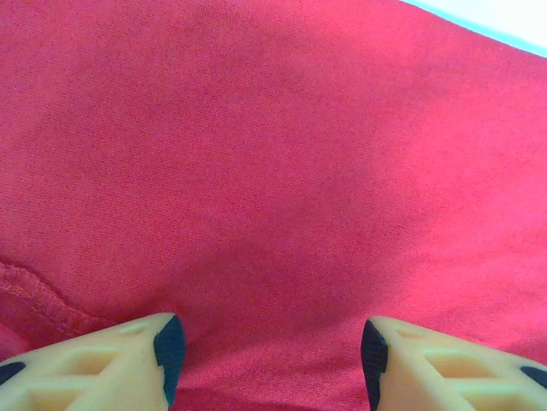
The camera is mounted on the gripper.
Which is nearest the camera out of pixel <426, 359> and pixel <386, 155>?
pixel <426, 359>
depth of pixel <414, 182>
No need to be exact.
4 in
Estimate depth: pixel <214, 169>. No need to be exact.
4 in
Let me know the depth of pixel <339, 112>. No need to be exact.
4 in
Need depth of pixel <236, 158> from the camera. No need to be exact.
4 in
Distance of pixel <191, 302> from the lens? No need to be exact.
4 in
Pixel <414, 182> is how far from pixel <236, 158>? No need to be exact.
2 in
